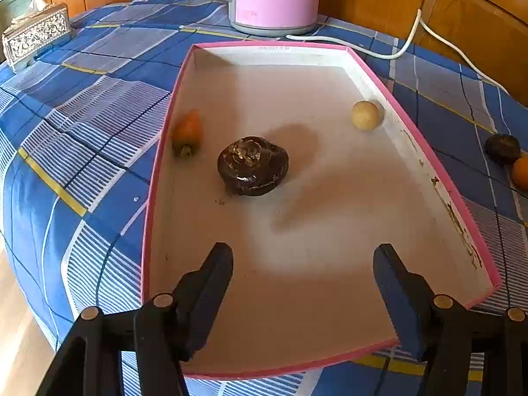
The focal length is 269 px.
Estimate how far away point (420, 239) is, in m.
0.164
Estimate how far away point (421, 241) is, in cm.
16.4
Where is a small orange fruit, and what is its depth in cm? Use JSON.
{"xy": [188, 133], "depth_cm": 17.5}
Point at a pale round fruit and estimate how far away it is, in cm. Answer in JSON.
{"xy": [364, 115], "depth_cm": 22.0}
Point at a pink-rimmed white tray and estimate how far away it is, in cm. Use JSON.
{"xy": [347, 192], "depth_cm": 18.3}
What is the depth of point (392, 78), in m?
0.323
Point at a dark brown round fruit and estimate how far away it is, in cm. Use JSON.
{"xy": [253, 166], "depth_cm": 15.6}
